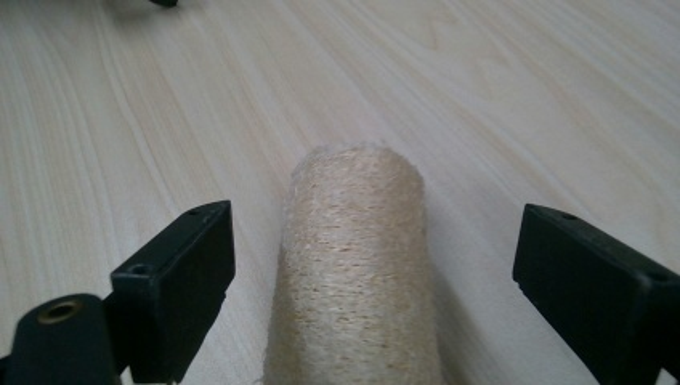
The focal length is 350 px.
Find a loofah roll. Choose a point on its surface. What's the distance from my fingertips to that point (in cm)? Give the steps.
Where the fingertips would meet: at (367, 212), depth: about 11.2 cm
Loofah roll: at (353, 336), depth: about 8.2 cm
Ahead = object depth - fingertip depth = 8.2 - 11.2 = -3.0 cm
Right of the fingertips: about -0.5 cm
Down from the fingertips: about 2.7 cm
Total distance = sqrt(ahead^2 + right^2 + down^2) = sqrt((-3.0)^2 + (-0.5)^2 + 2.7^2) = 4.1 cm
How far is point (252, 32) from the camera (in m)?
0.199
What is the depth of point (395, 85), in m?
0.174
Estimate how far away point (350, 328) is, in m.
0.083
